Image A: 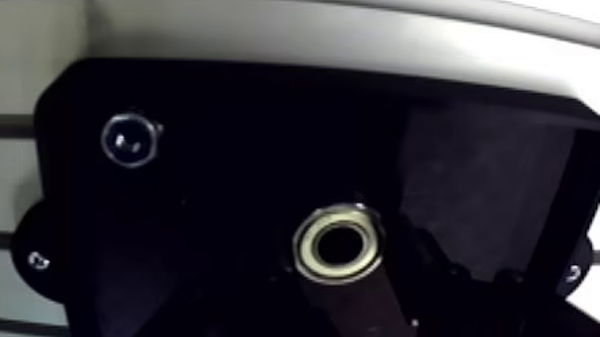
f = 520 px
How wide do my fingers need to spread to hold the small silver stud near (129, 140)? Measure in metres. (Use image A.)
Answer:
0.017 m
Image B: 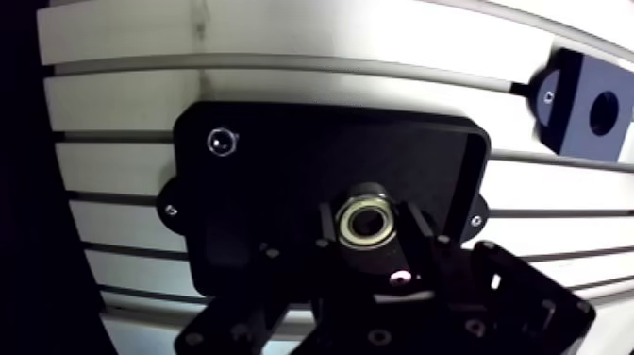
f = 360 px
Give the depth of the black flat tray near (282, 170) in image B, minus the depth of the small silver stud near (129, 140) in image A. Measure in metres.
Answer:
0.071 m
